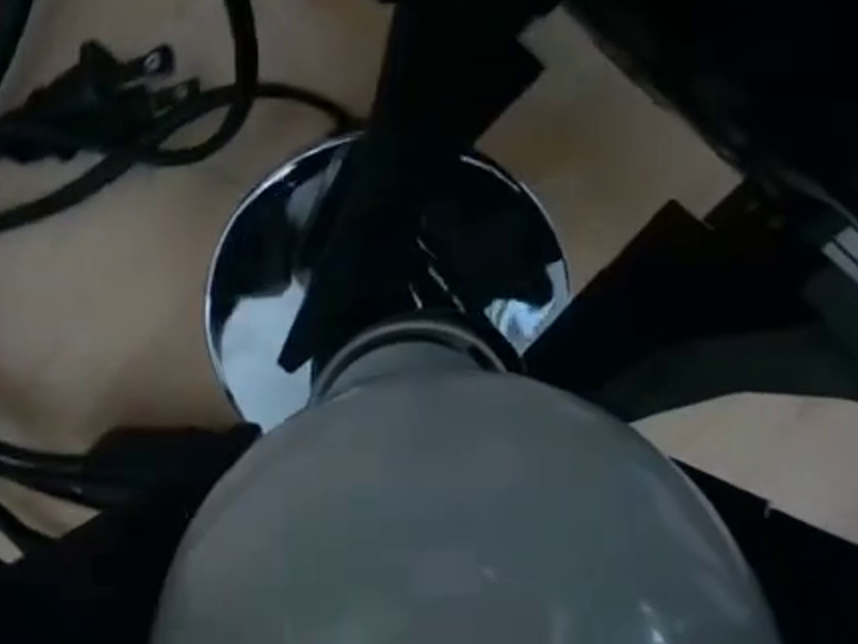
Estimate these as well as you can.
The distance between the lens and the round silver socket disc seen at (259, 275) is 7 inches.
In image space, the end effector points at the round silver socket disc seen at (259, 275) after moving up.
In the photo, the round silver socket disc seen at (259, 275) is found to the left of the gripper.
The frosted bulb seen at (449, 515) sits 2 inches from the gripper's fingertips.
